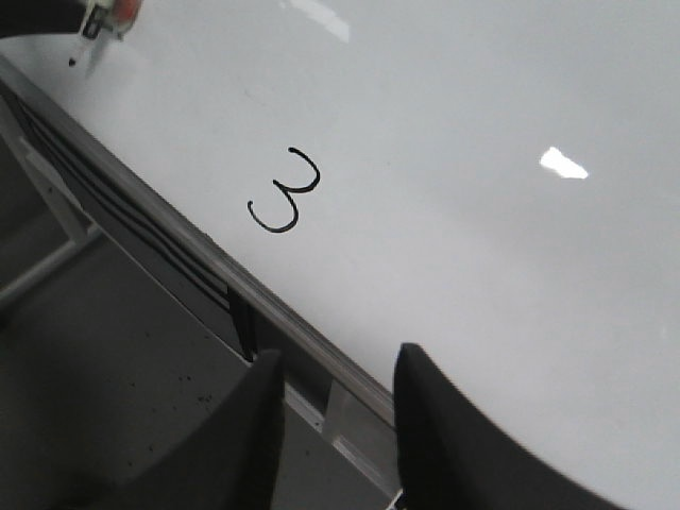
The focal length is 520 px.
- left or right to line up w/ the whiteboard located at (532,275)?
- Right
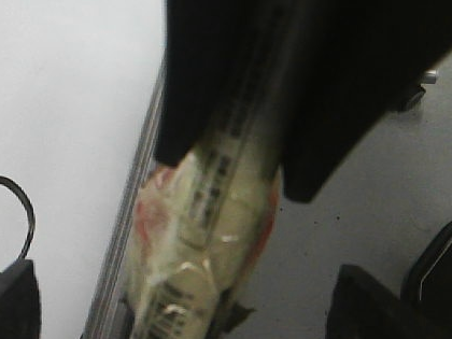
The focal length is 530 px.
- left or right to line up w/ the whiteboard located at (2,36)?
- Left
